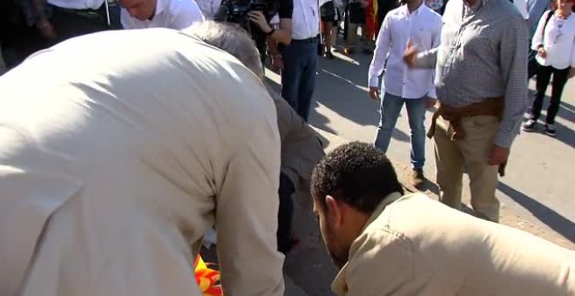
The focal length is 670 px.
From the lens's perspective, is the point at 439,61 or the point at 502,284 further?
the point at 439,61

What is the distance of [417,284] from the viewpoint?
180 centimetres

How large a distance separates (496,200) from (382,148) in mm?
1229

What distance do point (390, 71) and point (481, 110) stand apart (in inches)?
45.2

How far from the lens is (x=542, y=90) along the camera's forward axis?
5688mm

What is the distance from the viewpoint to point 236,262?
162 centimetres

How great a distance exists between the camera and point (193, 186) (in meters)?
1.43

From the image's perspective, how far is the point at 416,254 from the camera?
5.90ft

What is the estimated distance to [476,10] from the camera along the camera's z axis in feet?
10.6

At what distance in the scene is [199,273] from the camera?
2324 mm

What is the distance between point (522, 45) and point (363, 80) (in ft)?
13.5

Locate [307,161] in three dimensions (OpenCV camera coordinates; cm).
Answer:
(10, 7, 336)

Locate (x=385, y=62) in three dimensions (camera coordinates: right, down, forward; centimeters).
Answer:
(67, -59, 457)

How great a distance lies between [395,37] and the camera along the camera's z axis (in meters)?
4.37

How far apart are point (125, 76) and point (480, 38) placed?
7.41 feet

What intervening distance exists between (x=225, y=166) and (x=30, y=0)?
4.61 meters

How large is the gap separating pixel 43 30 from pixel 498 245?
447 cm

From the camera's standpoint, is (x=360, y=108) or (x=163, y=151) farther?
(x=360, y=108)

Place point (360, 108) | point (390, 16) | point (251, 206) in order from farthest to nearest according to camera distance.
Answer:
point (360, 108), point (390, 16), point (251, 206)

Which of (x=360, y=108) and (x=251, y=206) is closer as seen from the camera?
(x=251, y=206)

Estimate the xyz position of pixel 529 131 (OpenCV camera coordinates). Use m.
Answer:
(2.08, -0.15, 5.72)

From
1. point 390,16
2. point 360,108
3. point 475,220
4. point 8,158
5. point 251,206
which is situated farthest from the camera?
point 360,108

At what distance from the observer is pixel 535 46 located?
18.7 ft
